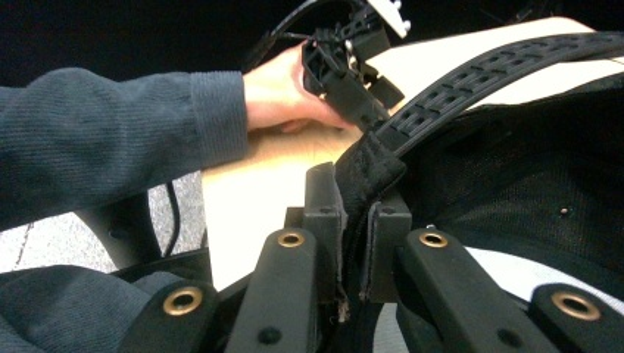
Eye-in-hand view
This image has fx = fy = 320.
Q1. If I'm looking through this camera, how far away is the spot at (208, 99)?
(A) 72 millimetres (B) 282 millimetres (C) 143 millimetres
A1. B

Q2. how far between the spot at (195, 30) and the spot at (208, 99)
(A) 1845 millimetres (B) 232 millimetres (C) 463 millimetres (D) 925 millimetres
A2. D

Q3. Tell me how far into the scene the spot at (211, 172) sits, measured from the camera.
(A) 327 millimetres (B) 230 millimetres
A3. A

Q4. How far back from the lens is the spot at (189, 56)?
(A) 645 millimetres (B) 1930 millimetres (C) 1116 millimetres
A4. C

Q5. From where this photo was taken, how far away is the spot at (47, 33)?
(A) 608 millimetres (B) 387 millimetres (C) 954 millimetres
A5. C

Q6. Give the 3D distance separating the spot at (69, 324) and the spot at (228, 102).
(A) 103 millimetres (B) 226 millimetres
A6. B

Q7. Hey, which is nearer the camera, the spot at (195, 30) or the spot at (69, 324)?
(A) the spot at (195, 30) (B) the spot at (69, 324)
A7. B

